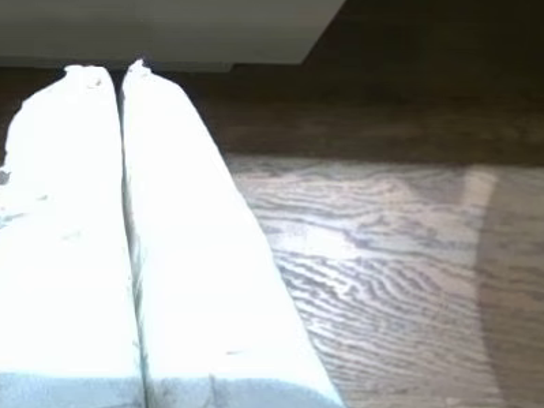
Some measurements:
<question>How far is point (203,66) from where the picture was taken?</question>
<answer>Approximately 0.871 metres</answer>
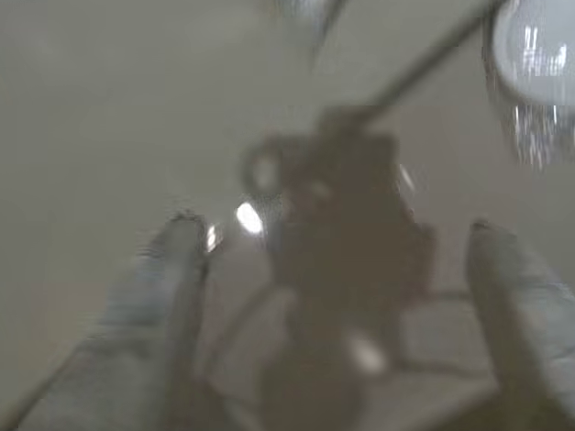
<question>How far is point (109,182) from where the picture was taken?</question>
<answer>Approximately 0.288 metres</answer>
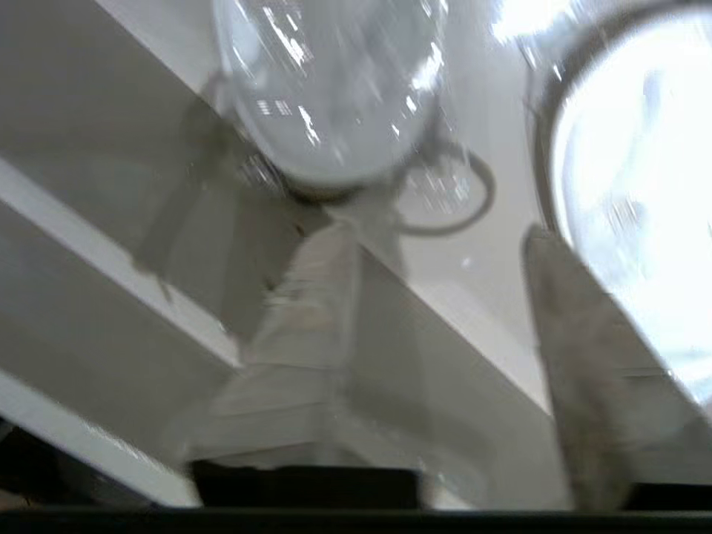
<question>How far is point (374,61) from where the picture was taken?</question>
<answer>Approximately 0.230 metres</answer>
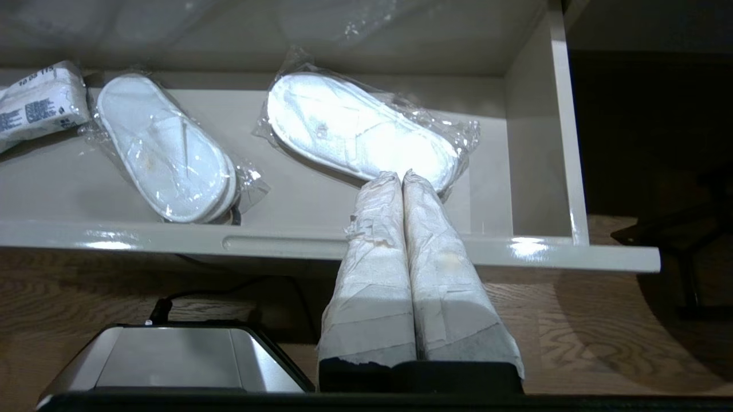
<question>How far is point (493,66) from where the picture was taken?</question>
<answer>Approximately 0.527 metres</answer>
